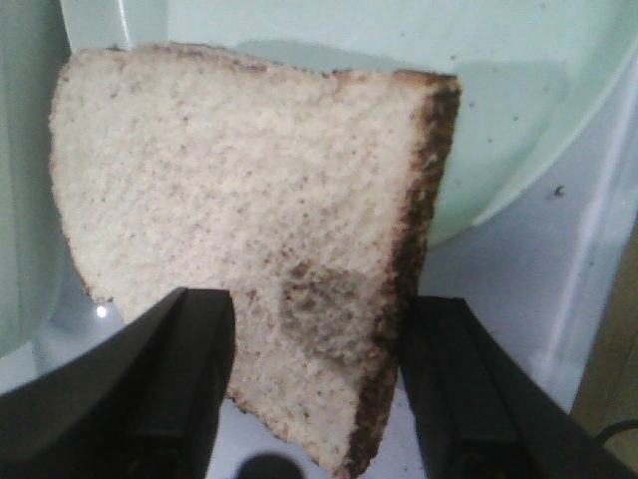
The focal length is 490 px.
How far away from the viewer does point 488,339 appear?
96mm

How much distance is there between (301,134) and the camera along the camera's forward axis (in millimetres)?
113

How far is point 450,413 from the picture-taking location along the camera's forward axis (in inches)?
3.06

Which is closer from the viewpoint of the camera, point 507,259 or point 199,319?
point 199,319

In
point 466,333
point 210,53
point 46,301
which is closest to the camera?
point 466,333

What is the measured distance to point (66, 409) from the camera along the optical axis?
0.068 meters

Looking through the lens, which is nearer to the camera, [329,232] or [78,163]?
[329,232]

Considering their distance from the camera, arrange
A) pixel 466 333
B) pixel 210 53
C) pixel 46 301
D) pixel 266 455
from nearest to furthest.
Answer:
pixel 466 333, pixel 210 53, pixel 266 455, pixel 46 301

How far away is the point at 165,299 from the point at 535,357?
9.9cm

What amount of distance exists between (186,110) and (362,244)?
0.207 ft

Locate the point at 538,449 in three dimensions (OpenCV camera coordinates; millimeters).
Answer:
(31, 33, 69)

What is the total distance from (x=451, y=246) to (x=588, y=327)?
0.131 feet

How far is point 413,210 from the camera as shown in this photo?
0.100m

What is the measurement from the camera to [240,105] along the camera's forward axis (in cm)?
12.2

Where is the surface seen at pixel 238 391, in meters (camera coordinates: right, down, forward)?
(-0.024, 0.051, 0.143)

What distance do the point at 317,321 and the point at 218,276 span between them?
35mm

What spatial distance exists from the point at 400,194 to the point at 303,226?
28mm

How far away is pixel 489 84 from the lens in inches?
4.78

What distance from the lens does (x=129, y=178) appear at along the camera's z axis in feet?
0.500

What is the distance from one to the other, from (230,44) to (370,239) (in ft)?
0.298

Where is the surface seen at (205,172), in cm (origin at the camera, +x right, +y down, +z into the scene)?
(-3.1, -1.2, 13.4)

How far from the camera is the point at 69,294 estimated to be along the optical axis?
247mm
